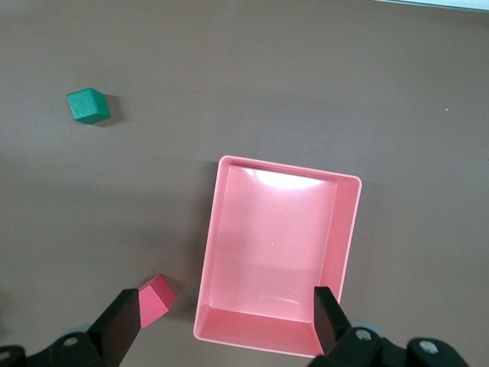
Is the pink plastic rectangular bin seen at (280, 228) positioned less than 100 centimeters from the arm's fingertips? Answer yes or no.
Yes
